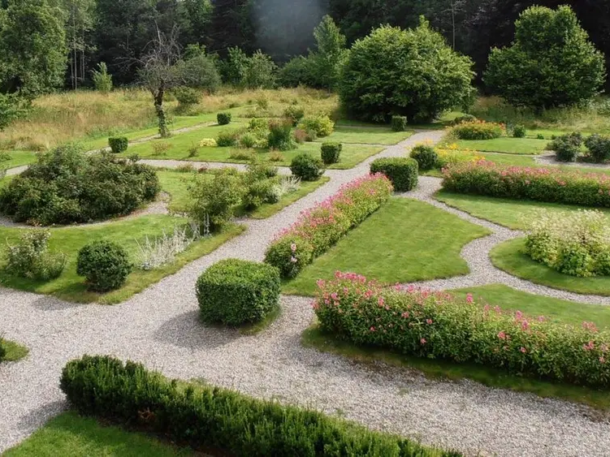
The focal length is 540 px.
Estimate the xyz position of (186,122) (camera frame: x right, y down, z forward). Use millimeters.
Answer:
(-7721, -6882, 35159)

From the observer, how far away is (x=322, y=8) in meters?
63.3

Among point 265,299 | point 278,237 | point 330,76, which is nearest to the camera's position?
point 265,299

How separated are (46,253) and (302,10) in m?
59.8

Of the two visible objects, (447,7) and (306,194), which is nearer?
(306,194)

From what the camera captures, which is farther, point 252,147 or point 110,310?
point 252,147

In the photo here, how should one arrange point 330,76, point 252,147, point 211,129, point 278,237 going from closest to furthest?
point 278,237
point 252,147
point 211,129
point 330,76

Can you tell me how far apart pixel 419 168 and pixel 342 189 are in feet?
21.5

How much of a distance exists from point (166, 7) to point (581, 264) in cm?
6715

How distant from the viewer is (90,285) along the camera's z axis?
11032 mm

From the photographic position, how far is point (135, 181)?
1673 centimetres

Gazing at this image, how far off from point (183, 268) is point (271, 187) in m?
5.30

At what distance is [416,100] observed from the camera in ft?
110

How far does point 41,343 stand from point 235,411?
176 inches

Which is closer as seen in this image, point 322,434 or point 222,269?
point 322,434

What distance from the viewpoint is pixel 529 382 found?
7397mm

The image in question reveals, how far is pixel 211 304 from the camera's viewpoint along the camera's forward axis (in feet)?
30.4

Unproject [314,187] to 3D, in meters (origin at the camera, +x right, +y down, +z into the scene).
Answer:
(0.34, -1.44, 18.65)

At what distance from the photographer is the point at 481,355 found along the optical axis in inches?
306

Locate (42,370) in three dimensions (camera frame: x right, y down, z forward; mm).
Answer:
(-3937, 2133, 8134)

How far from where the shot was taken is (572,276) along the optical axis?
10999 millimetres

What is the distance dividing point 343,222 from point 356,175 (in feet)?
22.3

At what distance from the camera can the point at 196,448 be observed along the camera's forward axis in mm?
6310
